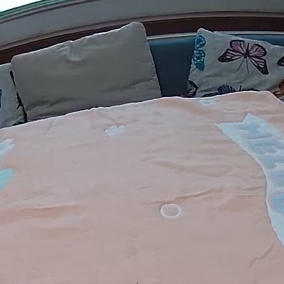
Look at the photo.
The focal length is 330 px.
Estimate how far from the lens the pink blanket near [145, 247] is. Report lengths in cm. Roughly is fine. 32 cm
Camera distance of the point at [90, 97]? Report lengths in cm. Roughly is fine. 131 cm
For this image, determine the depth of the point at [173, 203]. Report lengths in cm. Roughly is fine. 38 cm
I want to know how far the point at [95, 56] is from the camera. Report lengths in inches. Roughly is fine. 51 in
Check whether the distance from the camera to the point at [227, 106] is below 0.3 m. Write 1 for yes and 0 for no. 0
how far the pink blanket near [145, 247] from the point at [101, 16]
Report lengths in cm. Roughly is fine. 193 cm
